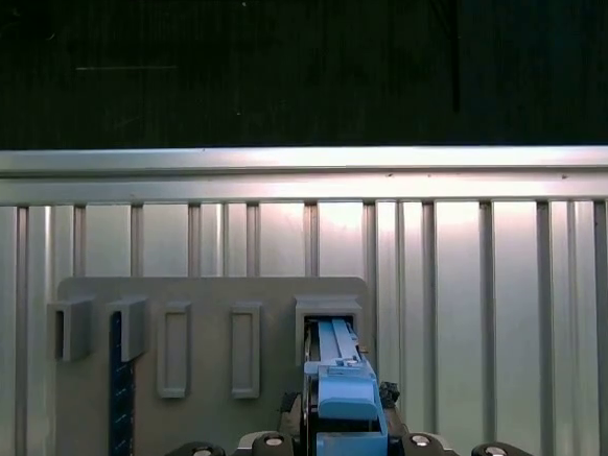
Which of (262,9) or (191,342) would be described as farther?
(262,9)

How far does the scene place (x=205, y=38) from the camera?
3.553 feet

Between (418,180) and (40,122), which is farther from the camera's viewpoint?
(40,122)

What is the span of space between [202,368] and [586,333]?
26.1 centimetres

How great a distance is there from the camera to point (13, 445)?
276 millimetres

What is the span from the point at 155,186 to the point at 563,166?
28.1 cm

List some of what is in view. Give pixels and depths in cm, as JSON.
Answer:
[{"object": "raised slot bracket", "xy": [329, 313], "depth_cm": 23.7}, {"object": "disk", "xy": [340, 372], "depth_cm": 13.7}, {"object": "blue strip", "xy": [121, 388], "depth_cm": 25.5}]

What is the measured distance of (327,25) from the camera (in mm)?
1085

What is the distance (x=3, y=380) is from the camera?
0.278 meters

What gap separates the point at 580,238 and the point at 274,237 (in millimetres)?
211

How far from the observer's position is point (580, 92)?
3.591ft

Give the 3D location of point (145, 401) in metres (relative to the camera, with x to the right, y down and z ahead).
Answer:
(-0.104, 0.114, 0.270)

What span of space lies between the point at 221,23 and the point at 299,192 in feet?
3.189

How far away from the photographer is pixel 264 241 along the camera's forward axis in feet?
0.924

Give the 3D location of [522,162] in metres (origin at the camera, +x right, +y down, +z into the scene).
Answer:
(0.150, -0.045, 0.281)

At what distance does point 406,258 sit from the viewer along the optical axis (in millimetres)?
281

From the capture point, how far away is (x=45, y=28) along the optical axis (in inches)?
42.92
